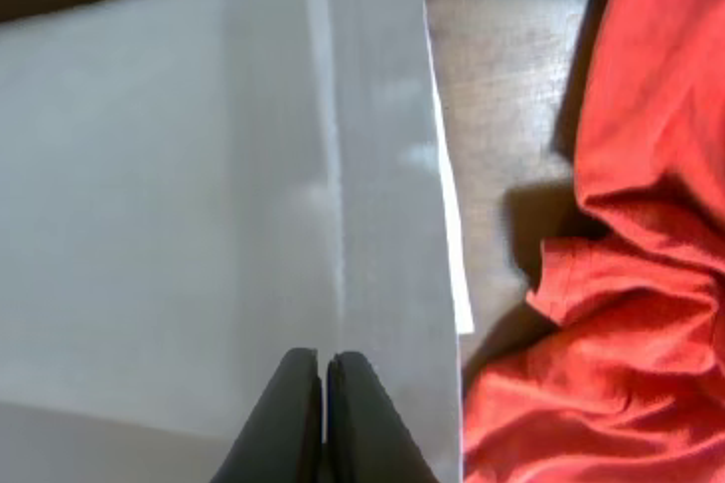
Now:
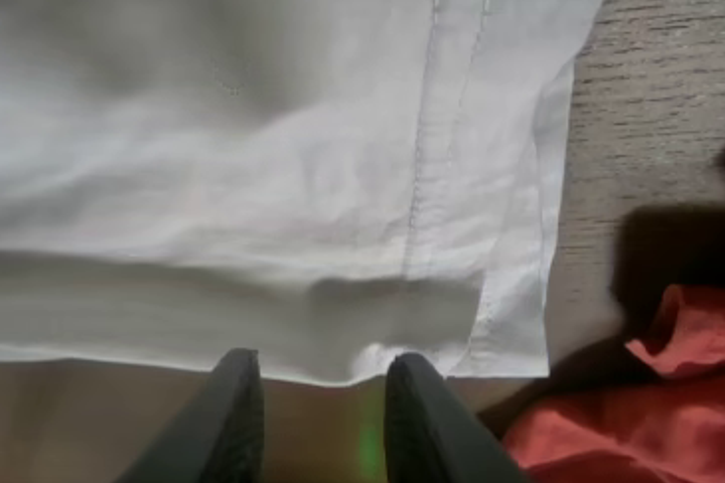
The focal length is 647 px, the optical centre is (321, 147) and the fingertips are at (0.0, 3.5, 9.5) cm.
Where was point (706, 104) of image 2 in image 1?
[528, 109]
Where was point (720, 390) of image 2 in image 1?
[593, 323]
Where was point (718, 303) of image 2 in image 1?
[566, 246]
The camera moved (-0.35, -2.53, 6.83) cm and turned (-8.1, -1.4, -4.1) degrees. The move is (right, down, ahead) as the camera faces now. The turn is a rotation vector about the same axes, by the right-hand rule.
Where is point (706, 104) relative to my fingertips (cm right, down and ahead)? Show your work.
Match in image 1: (528, 109)
Lens distortion: small
Corrected for the turn = (528, 109) rotated by (8.1, 1.4, 4.1) degrees = (555, 31)
Shift in x = 555 - 706 = -151 px
Pixels from centre = 555 - 321 = 234 px
Depth = (focal length × move right - pixels from centre × move ahead) / shift = (647 × (-0.35) - 234 × 6.83) / (-151) = (-226.45 - 1598.22) / (-151) = -1824.67 / (-151) = 12.1 cm
Right of the camera = (x - centre x) × depth / focal length = (706 - 321) × 12.1 / 647 = 7.2 cm
Down from the camera = (y - centre y) × depth / focal length = (104 - 147) × 12.1 / 647 = -0.8 cm
From the fingertips = (right, down, depth) - fingertips = (7.2, -0.8, 12.1) - (0.0, 3.5, 9.5) = (7.2, -4.3, 2.6) cm
Would closing now pinch that exact spot? no
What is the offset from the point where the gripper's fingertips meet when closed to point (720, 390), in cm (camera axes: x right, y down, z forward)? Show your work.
Match in image 1: (593, 323)
Lens distortion: small
Corrected for the turn = (593, 323) rotated by (8.1, 1.4, 4.1) degrees = (594, 248)
Shift in y = 248 - 390 = -142 px
Pixels from centre = 248 - 147 = 101 px
Depth = (focal length × move down - pixels from centre × move ahead) / shift = (647 × (-2.53) - 101 × 6.83) / (-142) = (-1636.91 - 689.83) / (-142) = -2326.74 / (-142) = 16.4 cm
Right of the camera = (x - centre x) × depth / focal length = (720 - 321) × 16.4 / 647 = 10.1 cm
Down from the camera = (y - centre y) × depth / focal length = (390 - 147) × 16.4 / 647 = 6.2 cm
From the fingertips = (right, down, depth) - fingertips = (10.1, 6.2, 16.4) - (0.0, 3.5, 9.5) = (10.1, 2.7, 6.9) cm
Would closing now pinch that exact spot? no
